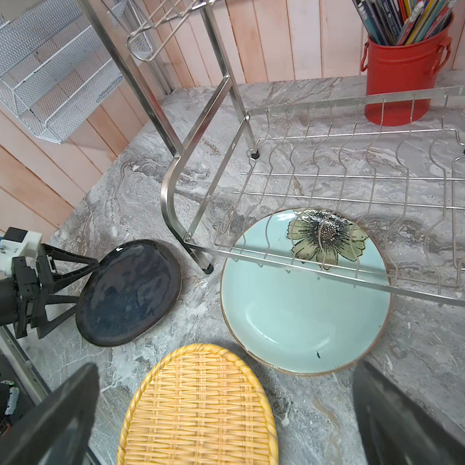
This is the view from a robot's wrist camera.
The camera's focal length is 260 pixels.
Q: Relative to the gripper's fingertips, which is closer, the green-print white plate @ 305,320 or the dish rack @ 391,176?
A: the green-print white plate
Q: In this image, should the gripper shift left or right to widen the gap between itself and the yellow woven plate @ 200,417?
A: right
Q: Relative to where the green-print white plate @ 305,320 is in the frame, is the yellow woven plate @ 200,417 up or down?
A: down
